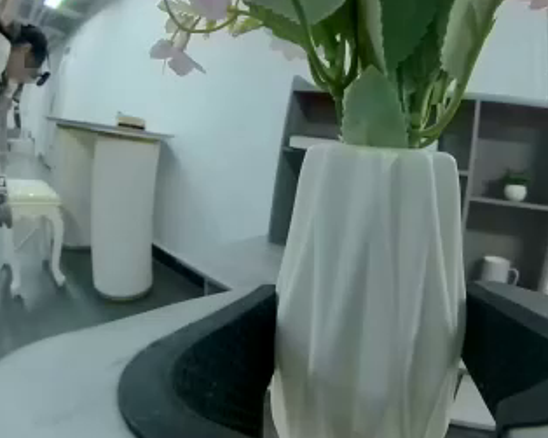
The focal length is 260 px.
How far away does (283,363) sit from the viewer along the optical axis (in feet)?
0.358

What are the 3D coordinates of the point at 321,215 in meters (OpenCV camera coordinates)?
(0.016, -0.001, 0.090)

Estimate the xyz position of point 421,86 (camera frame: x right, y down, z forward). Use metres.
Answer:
(0.053, -0.049, 0.078)

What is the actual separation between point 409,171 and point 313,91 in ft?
2.679

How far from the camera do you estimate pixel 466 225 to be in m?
0.640

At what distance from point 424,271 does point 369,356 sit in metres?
0.037

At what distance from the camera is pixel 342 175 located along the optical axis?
0.084 metres

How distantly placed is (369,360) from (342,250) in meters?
0.042

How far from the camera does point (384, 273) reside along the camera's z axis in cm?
8.2

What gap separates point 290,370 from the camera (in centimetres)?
10.7

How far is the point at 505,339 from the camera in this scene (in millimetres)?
64

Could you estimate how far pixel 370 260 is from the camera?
82mm

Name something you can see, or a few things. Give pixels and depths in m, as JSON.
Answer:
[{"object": "white ribbed vase", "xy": [372, 321], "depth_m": 0.085}]

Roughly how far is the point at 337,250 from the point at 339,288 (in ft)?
0.044

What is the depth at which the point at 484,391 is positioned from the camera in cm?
7.4
